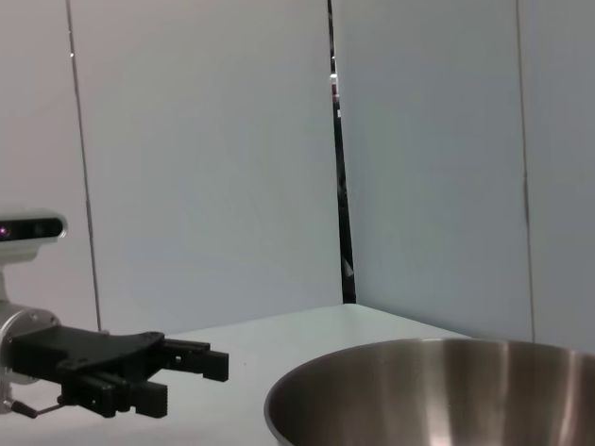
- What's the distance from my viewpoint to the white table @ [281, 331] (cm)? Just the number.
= 85.2
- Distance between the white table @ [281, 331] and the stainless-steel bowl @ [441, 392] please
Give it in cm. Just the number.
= 46.0
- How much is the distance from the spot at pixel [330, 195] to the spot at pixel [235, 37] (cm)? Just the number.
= 30.0
